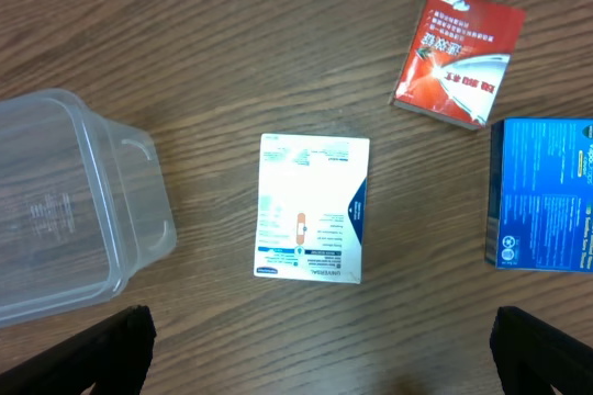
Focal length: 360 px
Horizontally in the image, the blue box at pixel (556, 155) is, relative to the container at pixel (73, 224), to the right.
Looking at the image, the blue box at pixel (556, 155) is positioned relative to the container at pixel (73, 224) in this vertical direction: up.
